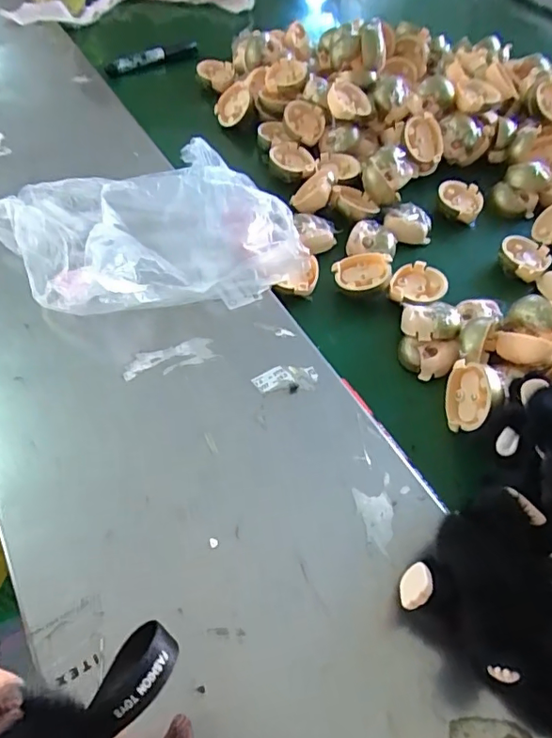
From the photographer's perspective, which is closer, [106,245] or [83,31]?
[106,245]

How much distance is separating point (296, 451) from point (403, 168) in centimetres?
36.9

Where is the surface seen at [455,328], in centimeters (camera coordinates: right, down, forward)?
(14.2, -3.2, 41.9)

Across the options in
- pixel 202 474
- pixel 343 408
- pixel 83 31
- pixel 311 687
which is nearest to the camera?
pixel 311 687

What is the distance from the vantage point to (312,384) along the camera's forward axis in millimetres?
384

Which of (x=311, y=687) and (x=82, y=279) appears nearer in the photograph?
(x=311, y=687)

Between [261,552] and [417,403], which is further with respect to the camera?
[417,403]

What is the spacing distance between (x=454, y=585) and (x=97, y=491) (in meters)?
0.214

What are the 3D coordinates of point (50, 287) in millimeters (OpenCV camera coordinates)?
(-169, -61, 400)

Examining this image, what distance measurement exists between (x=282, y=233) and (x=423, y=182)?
0.226 metres

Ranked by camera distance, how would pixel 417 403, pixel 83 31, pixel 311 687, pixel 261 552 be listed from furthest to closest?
pixel 83 31, pixel 417 403, pixel 261 552, pixel 311 687

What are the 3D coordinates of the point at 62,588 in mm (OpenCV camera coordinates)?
(-116, 119, 283)

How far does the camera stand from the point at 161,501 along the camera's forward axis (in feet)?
1.046

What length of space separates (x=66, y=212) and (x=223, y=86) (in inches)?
12.89

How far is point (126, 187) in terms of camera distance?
1.440 feet

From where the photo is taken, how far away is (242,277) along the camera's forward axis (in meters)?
0.428

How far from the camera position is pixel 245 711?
0.253 meters

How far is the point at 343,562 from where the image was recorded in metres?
0.300

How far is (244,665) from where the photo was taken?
0.266m

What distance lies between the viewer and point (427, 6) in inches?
42.39

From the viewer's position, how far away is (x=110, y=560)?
295 mm

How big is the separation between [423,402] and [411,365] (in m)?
0.031

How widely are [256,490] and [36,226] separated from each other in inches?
11.45
